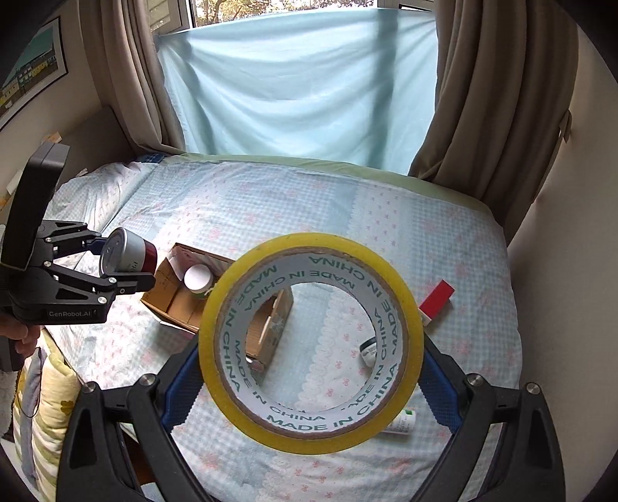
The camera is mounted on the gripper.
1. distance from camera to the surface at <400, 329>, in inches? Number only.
4
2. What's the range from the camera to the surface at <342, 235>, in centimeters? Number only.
63
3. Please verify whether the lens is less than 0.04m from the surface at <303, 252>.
no
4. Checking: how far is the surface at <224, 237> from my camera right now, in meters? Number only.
0.65
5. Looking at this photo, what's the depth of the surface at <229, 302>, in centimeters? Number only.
10
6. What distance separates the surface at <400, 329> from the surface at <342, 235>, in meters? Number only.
0.55
